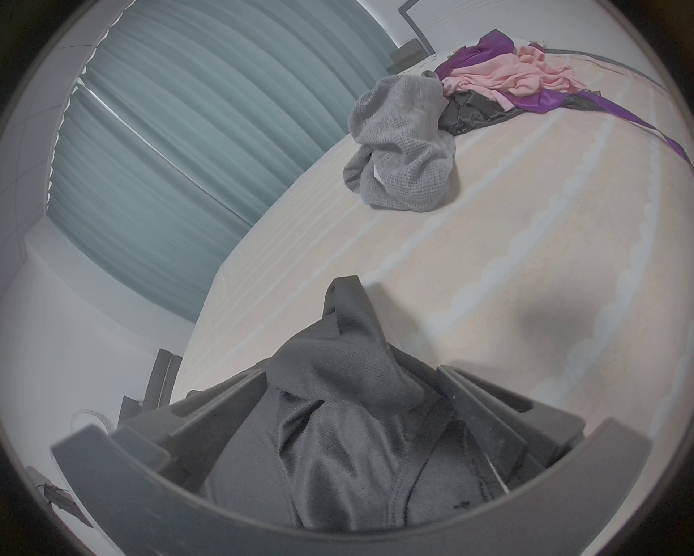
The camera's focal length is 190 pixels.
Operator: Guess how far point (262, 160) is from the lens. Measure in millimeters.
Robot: Around 1095 mm.
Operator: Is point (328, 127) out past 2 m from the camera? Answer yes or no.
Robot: No.
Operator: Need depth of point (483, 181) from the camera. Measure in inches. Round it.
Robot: Around 6 in.
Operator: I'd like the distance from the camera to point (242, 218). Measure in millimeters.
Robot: Around 1329 mm.
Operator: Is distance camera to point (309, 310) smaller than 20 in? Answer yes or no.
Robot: Yes.
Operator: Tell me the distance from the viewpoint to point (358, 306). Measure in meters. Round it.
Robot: Around 0.12 m.
